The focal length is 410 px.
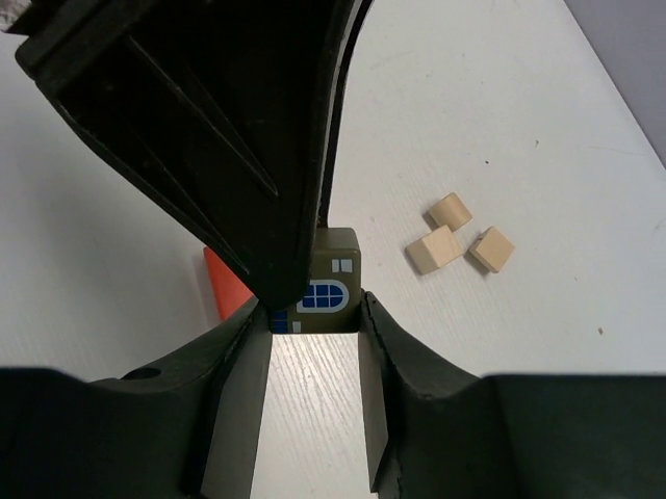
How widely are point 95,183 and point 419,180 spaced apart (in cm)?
27.4

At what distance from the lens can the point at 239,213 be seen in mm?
108

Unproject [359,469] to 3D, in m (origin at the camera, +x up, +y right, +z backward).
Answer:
(-0.159, 0.019, -0.302)

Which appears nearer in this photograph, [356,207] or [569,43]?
[356,207]

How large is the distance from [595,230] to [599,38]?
10.25 inches

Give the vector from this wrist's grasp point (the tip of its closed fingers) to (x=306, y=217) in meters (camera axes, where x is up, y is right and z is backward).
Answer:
(0.027, -0.001, 0.041)

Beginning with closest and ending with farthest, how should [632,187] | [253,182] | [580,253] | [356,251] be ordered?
[253,182], [356,251], [580,253], [632,187]

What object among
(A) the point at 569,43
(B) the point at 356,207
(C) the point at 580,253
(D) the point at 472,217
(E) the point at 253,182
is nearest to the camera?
(E) the point at 253,182

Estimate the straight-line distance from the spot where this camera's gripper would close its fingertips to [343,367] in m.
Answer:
0.184

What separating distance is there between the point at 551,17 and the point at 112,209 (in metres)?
0.551

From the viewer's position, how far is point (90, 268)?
28.8 centimetres

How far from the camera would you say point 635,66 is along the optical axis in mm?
483

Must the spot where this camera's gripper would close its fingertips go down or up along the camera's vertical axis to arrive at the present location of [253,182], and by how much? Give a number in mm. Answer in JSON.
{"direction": "up", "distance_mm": 35}

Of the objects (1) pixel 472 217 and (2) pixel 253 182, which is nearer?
(2) pixel 253 182

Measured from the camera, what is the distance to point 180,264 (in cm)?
30.6

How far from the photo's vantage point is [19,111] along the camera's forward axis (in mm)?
303

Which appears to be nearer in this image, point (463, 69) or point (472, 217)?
point (472, 217)

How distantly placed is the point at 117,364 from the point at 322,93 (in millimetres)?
261

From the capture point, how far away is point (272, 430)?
292 mm

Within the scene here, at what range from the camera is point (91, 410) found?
0.042 meters

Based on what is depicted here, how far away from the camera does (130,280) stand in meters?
0.293

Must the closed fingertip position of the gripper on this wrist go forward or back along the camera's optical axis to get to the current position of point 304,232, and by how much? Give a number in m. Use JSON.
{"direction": "back", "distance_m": 0.039}

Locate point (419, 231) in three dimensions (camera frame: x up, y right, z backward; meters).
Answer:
(0.022, 0.079, -0.371)

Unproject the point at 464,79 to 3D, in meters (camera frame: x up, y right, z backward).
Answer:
(0.191, 0.142, -0.437)

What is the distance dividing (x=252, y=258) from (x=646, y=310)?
18.52 inches

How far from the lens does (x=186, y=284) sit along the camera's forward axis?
303mm

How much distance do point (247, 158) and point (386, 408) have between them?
2.57 inches
